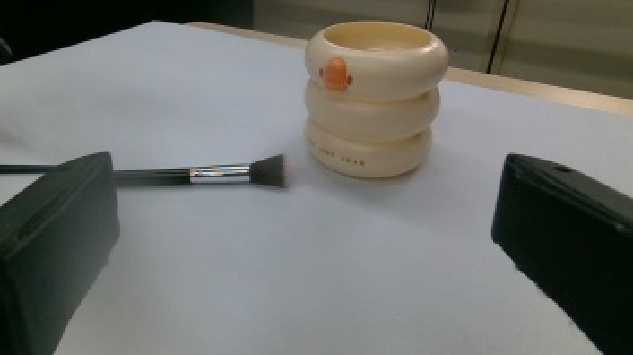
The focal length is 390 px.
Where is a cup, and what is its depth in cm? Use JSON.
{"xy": [375, 60], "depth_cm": 24.9}
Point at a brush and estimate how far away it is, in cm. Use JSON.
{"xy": [262, 171], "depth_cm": 29.1}
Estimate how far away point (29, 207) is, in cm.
6.1
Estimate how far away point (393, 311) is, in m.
0.201
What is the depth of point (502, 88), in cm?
47.6
